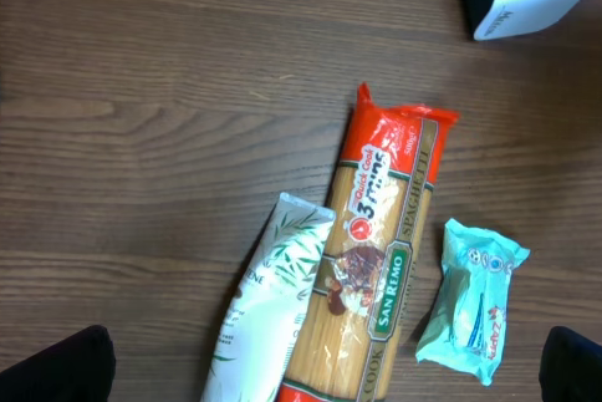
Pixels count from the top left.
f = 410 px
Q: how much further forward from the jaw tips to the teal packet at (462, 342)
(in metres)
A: around 0.161 m
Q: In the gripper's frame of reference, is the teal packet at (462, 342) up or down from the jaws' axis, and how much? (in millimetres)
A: 158 mm down
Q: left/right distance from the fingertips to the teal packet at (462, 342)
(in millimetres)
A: 109 mm to the right
